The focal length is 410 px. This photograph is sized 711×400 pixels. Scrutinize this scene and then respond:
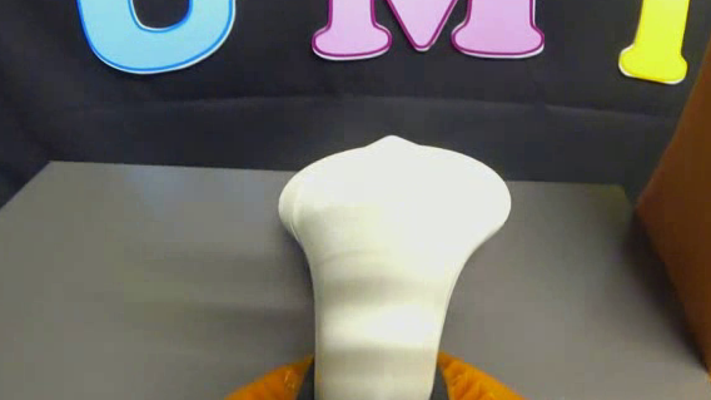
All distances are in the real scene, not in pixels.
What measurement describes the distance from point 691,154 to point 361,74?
0.485 meters

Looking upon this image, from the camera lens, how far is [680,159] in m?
0.173

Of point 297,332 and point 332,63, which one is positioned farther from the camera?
point 332,63

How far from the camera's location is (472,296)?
20.7 centimetres

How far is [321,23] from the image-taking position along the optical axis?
1.724 ft

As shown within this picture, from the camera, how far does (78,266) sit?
0.241m

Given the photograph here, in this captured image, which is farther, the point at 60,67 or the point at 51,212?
the point at 60,67

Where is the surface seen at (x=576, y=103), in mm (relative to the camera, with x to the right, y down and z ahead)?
(360, -179, 583)

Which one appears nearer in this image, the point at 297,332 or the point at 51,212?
the point at 297,332

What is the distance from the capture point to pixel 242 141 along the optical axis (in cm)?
66.3

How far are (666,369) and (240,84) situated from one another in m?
0.638

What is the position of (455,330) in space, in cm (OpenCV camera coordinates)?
(4.9, 7.5, 19.2)

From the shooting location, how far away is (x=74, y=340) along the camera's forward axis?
7.60 inches

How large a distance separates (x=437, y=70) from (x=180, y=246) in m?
0.466

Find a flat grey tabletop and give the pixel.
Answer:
(89, 297)

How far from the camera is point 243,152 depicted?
0.679 meters

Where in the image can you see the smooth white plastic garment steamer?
(383,272)

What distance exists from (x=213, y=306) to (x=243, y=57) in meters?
0.477

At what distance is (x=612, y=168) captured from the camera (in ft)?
2.200
